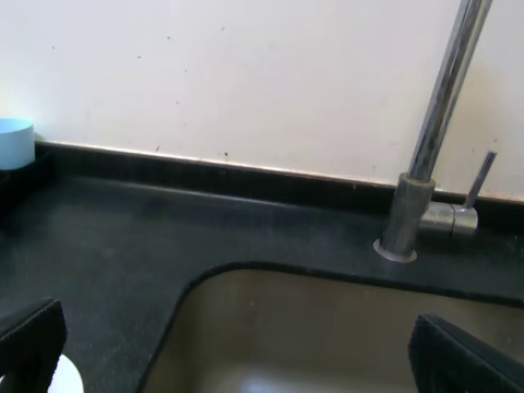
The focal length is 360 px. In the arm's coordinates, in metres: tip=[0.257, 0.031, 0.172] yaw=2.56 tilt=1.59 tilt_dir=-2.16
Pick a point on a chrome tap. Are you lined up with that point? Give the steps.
Chrome tap: pixel (436, 131)
Spot straight below the gripper: below the image
Error right in the image ≈ 0.186 m
Error up in the image ≈ 0.265 m
Image right, in the arm's axes = (cos(yaw), sin(yaw)) = (cos(2.56), sin(2.56)) = (-0.836, 0.549)
Image up, in the arm's axes = (-sin(yaw), cos(yaw)) = (-0.549, -0.836)
Move = error right × image right + error up × image up = 0.186 × (-0.836, 0.549) + 0.265 × (-0.549, -0.836) = (-0.301, -0.119) m
Goal = tip + move = (0.257, 0.031) + (-0.301, -0.119) = (-0.044, -0.088) m
Distance to move = √((-0.301)² + (-0.119)²) = 0.324 m
Lined up (within 0.02 m)? 0.324 ≥ 0.02, so no
